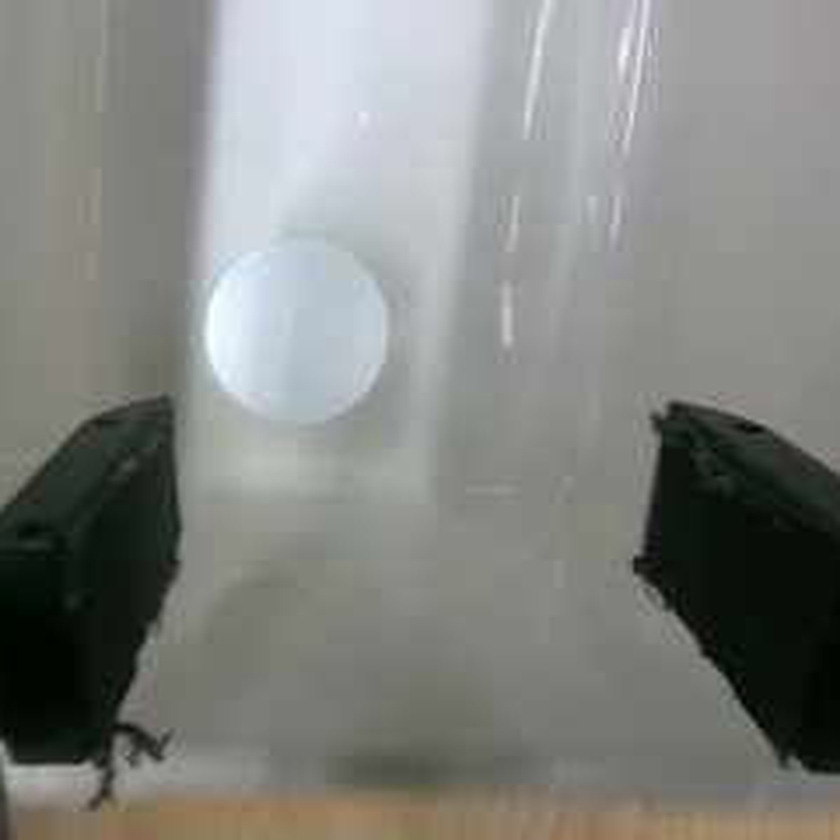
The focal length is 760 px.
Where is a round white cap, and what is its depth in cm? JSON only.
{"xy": [295, 330], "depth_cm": 16.7}
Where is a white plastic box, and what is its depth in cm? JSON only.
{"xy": [733, 225], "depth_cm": 21.5}
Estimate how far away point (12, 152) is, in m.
0.207
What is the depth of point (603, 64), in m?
0.219
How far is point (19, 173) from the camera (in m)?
0.208
